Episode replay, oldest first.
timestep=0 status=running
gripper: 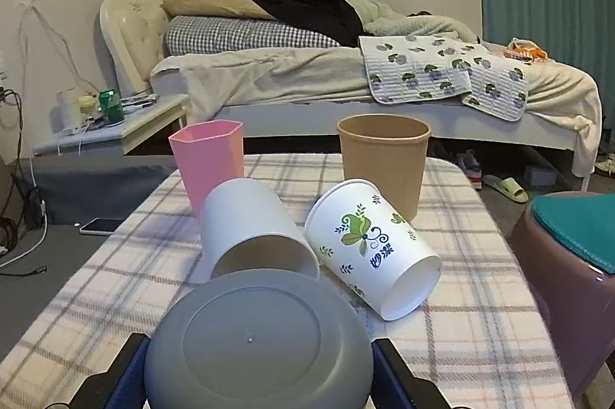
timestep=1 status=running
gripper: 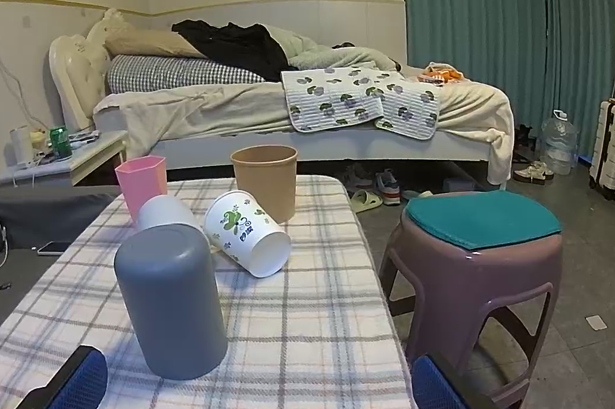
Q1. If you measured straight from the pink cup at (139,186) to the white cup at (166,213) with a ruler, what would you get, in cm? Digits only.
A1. 10.6

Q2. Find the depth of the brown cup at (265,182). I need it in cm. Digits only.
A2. 44.8

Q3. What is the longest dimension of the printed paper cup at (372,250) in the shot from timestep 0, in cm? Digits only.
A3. 10.1

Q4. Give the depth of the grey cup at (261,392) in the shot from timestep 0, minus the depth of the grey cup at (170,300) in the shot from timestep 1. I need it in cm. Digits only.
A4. -14.1

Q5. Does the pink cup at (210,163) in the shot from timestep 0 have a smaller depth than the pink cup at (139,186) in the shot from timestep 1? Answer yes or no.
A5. Yes

